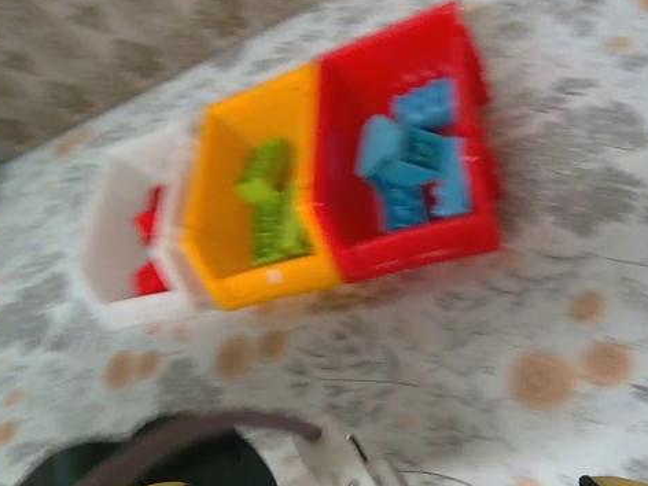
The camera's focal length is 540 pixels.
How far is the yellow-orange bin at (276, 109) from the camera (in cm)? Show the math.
Physical size ≈ 18.3 cm
Opposite edges: (243, 91), (265, 301)
Size in pixels = √((265 − 243)² + (301 − 91)²) = 211 px
Distance = focal length × physical size / size in pixels = 540 × 18.3 / 211 = 46.8 cm
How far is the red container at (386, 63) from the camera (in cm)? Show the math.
Physical size ≈ 11.9 cm
Opposite edges: (315, 161), (480, 124)
Size in pixels = √((480 − 315)² + (161 − 124)²) = 169 px
Distance = focal length × physical size / size in pixels = 540 × 11.9 / 169 = 38.0 cm
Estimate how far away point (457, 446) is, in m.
0.346
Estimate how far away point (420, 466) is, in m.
0.353
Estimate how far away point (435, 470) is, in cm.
34.8
